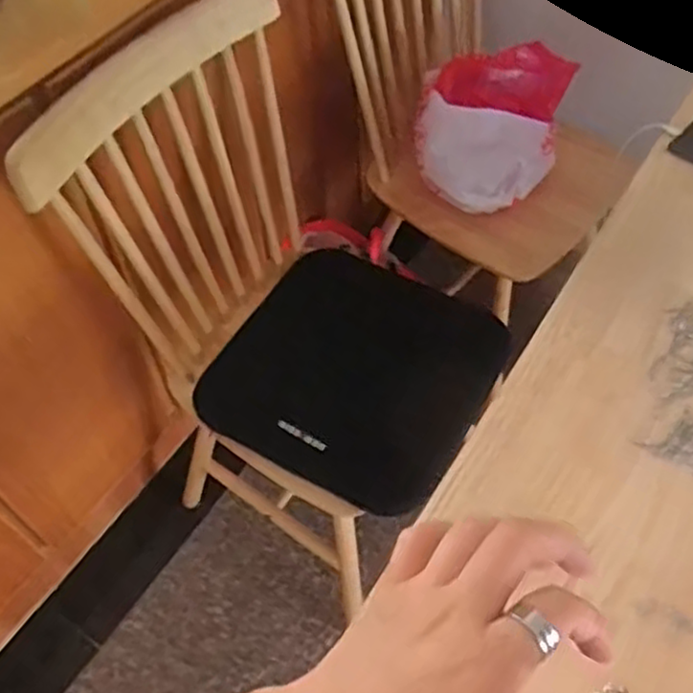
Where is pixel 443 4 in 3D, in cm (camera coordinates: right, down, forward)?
(17.2, -60.6, 130.8)

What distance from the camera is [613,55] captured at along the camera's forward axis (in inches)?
63.89

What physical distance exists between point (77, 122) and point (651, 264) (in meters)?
0.649

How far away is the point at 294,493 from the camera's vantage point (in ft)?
4.238

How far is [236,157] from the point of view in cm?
108.4

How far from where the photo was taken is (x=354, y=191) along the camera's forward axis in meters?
1.617

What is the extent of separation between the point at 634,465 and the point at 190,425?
3.255 feet

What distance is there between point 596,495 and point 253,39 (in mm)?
738

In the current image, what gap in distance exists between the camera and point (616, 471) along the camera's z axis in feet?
2.210

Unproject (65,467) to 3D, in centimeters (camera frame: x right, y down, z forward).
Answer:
(-47.8, 20.6, 125.7)

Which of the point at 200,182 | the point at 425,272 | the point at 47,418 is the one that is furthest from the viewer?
the point at 425,272

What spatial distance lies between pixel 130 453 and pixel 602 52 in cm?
130.4

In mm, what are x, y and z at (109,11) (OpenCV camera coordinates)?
(-337, -477, 1050)

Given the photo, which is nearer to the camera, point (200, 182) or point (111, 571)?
point (200, 182)

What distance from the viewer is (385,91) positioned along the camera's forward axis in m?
1.301

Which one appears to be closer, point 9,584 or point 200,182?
point 200,182

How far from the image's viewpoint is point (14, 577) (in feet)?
4.158

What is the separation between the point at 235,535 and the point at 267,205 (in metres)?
0.643

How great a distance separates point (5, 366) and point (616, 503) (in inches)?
32.31

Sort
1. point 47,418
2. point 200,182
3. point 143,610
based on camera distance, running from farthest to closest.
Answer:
point 143,610 → point 47,418 → point 200,182

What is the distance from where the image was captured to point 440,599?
291 mm

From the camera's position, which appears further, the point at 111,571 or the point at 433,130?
the point at 111,571

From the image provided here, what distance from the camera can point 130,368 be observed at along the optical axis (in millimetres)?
1261
